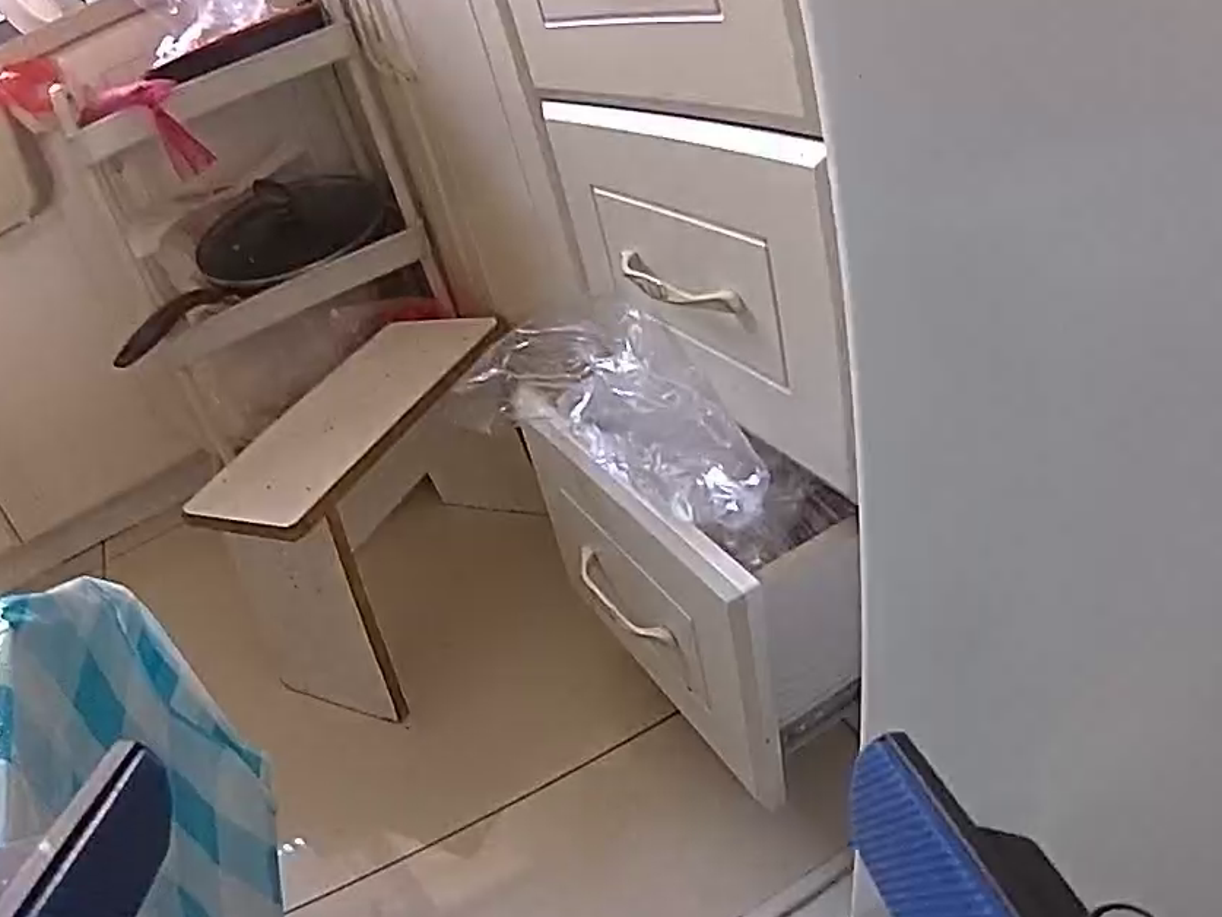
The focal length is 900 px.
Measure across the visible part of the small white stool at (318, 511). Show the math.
Real size ≈ 37.4 cm
Edge pixels: (279, 674), (357, 349)
Size in the image = √((357 - 279)² + (674 - 349)²) = 334 px
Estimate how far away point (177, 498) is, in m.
1.368
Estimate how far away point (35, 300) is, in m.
1.144
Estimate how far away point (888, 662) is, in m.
0.256
